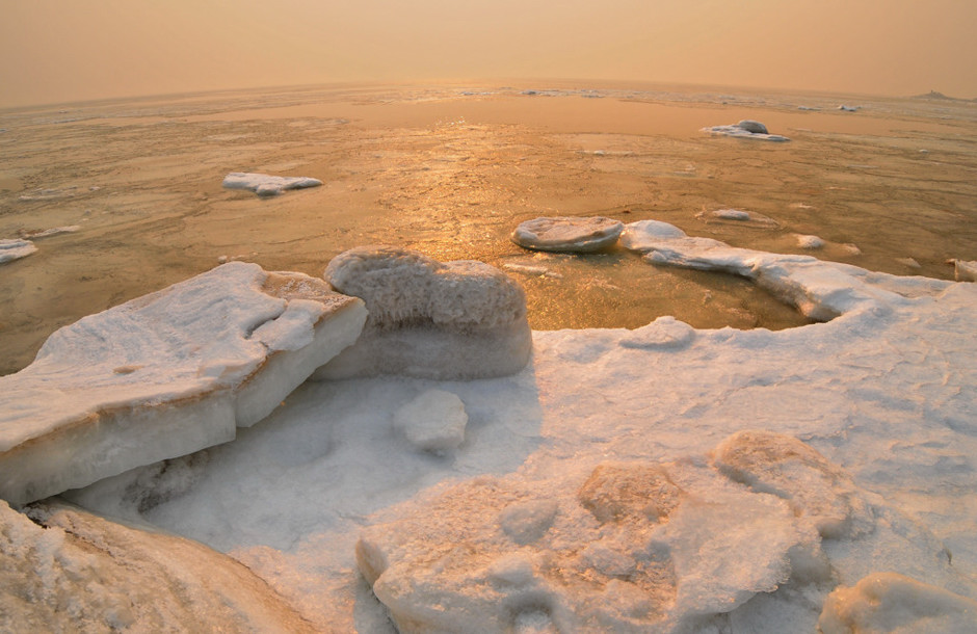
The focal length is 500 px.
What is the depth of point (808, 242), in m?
4.97
